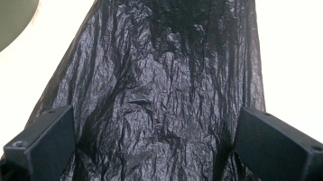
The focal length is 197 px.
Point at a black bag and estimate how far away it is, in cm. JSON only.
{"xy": [156, 105], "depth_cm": 9.7}
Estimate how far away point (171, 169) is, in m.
0.084
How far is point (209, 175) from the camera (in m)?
0.082
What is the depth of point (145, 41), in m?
0.124
